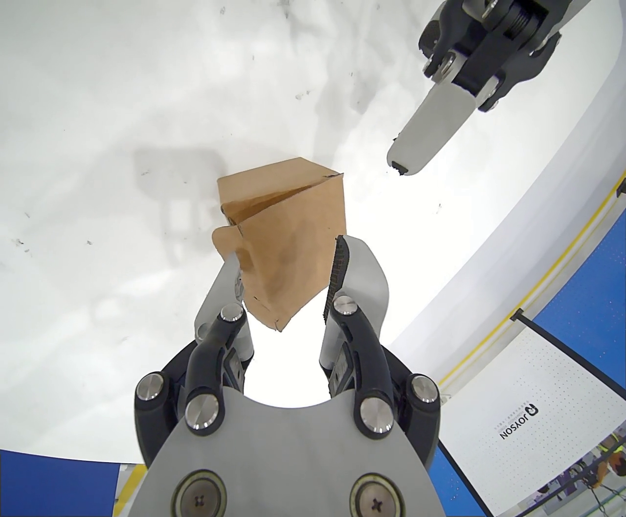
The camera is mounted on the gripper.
What's the spatial distance between point (321,25) and point (52,376) in inches? Just the number. 17.3
How much farther away does point (52,376) sit than point (500,93) in inches? Just the number. 6.4
How far back from the lens is point (321,25) in inches? Just the number. 7.0
